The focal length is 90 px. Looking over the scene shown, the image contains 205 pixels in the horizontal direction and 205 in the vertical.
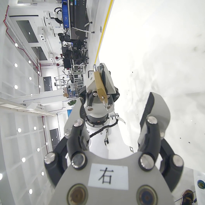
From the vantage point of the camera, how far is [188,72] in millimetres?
154

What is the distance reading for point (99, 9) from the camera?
2167 millimetres

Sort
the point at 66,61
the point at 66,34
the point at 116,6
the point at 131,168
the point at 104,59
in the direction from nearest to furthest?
the point at 131,168 < the point at 116,6 < the point at 104,59 < the point at 66,34 < the point at 66,61

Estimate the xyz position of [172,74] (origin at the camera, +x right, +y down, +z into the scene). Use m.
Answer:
(0.154, -0.061, 0.183)

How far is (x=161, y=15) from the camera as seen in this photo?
0.17 m

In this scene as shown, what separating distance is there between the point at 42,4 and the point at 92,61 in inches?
109.51

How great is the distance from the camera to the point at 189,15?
126mm

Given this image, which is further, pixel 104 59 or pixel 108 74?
pixel 104 59

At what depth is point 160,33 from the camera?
0.18m

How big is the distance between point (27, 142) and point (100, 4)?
5.83 metres

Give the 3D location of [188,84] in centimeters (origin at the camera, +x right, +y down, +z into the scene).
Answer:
(16.7, -3.5, 15.9)

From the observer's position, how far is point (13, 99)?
149.58 inches

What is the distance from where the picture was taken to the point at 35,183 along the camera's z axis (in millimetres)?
4013

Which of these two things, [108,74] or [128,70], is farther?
[128,70]

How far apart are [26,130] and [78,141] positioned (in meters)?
5.83

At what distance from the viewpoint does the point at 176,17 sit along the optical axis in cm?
14.6

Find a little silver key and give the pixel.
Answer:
[105,105]

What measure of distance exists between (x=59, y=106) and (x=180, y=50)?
6653mm

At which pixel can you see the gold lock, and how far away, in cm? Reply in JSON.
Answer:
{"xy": [100, 86], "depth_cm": 13.3}
